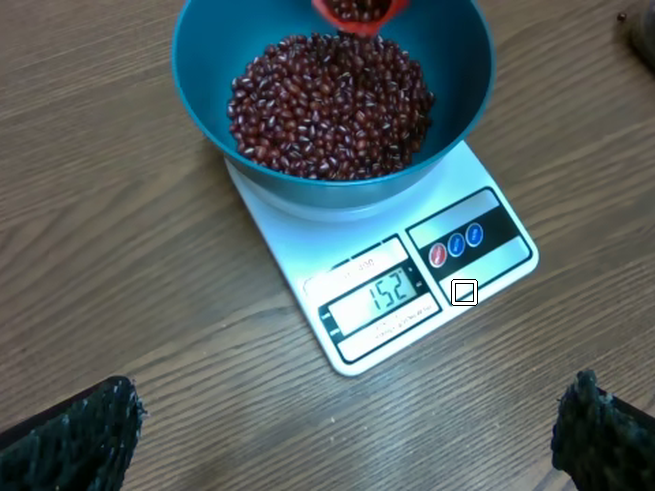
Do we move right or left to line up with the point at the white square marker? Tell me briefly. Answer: Right.
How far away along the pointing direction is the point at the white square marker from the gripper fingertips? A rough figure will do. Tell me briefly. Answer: Still 6 inches.
